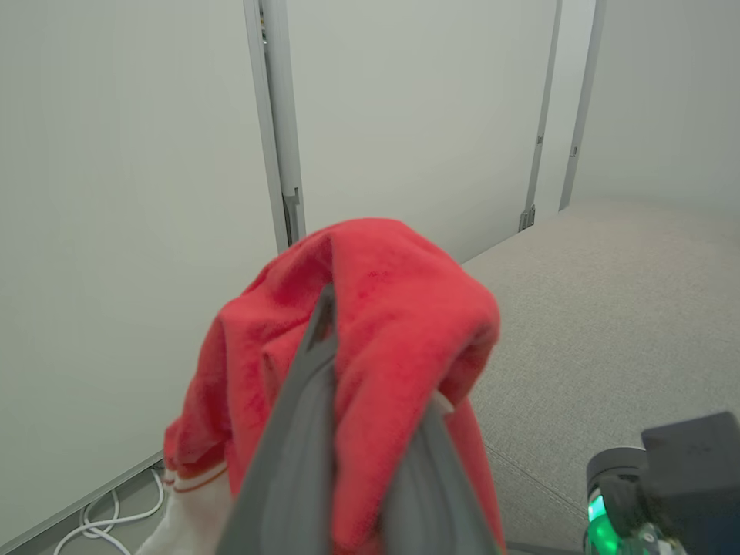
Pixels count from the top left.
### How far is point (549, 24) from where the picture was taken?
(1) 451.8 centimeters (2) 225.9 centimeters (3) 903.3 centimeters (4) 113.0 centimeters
4

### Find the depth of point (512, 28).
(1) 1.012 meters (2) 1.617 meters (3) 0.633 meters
1

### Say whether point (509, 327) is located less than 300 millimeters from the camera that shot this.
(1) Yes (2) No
2

